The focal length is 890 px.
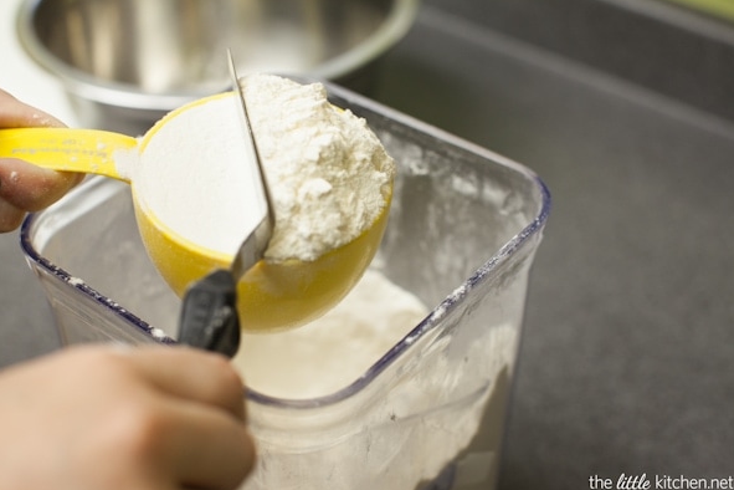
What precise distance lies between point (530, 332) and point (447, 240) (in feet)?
0.49

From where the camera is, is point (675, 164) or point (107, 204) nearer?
point (107, 204)

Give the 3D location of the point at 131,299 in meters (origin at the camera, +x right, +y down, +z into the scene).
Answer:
(-0.15, 0.03, 0.55)

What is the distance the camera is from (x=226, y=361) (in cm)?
29

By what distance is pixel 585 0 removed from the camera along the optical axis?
2.94 feet

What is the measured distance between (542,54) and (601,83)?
78 millimetres

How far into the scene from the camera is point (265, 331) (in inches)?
17.0

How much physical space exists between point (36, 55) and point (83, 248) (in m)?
0.33

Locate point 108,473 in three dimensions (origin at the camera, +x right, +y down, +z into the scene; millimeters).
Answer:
(-72, 64, 249)

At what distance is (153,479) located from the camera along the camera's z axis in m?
0.25

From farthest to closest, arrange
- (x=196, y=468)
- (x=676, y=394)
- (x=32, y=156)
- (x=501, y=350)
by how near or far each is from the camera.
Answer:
(x=676, y=394), (x=501, y=350), (x=32, y=156), (x=196, y=468)

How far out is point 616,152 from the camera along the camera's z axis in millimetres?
865

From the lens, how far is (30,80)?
0.96m

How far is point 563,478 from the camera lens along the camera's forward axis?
0.60m

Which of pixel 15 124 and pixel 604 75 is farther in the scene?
pixel 604 75

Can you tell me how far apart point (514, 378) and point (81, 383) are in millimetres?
353

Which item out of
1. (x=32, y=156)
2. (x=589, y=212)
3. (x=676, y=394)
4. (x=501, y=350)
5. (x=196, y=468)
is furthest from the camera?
(x=589, y=212)

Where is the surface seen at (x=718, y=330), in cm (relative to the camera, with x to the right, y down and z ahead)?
(28, 7, 70)

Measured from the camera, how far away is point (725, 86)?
0.86 m

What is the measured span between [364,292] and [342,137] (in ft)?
0.66

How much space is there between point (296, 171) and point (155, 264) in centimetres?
8

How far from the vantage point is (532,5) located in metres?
0.94

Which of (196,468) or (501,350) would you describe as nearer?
(196,468)
